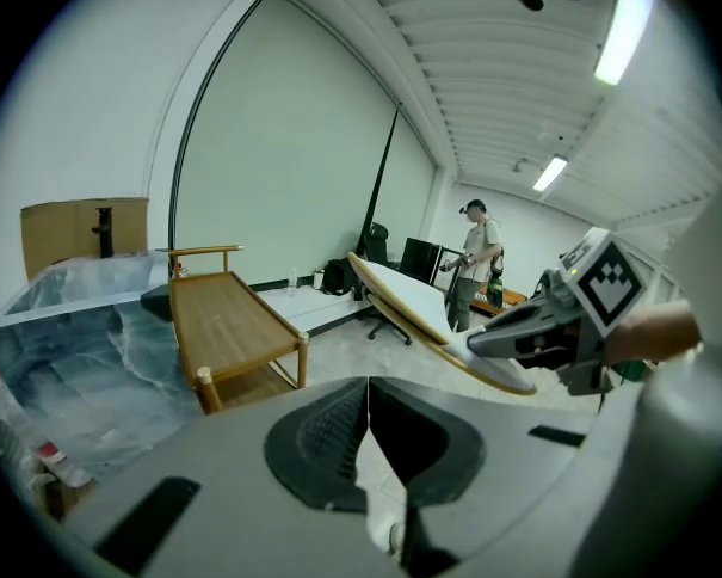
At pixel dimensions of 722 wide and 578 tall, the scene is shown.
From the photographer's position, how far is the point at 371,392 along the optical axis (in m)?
0.10

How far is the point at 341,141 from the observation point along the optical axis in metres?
1.28

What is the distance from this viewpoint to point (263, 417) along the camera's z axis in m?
0.06

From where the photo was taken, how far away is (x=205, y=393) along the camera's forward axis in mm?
261

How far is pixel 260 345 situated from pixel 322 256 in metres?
1.32

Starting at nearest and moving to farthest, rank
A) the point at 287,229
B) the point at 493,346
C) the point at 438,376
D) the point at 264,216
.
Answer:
1. the point at 493,346
2. the point at 264,216
3. the point at 287,229
4. the point at 438,376

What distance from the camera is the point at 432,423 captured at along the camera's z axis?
5.8 cm

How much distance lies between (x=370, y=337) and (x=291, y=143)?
5.835 ft

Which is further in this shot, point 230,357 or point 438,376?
point 438,376

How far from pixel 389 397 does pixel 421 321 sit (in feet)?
0.38

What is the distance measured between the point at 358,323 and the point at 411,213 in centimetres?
200.3

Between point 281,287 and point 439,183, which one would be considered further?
point 439,183

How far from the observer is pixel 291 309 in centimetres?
130.9

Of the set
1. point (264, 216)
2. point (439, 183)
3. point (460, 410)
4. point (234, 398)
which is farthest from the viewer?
point (439, 183)

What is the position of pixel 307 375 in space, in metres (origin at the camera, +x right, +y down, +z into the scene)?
(-0.378, 0.610, 1.178)

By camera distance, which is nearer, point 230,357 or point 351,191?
point 230,357

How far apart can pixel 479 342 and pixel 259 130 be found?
139.3 cm

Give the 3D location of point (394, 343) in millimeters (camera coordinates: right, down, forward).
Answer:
(347, 568, 1827)

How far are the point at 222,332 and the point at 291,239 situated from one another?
1.03 m

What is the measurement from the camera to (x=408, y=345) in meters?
1.83

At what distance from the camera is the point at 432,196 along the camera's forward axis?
10.323 ft

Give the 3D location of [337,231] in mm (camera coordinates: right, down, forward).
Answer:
(-232, -563, 1700)

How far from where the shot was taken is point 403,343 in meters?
1.85
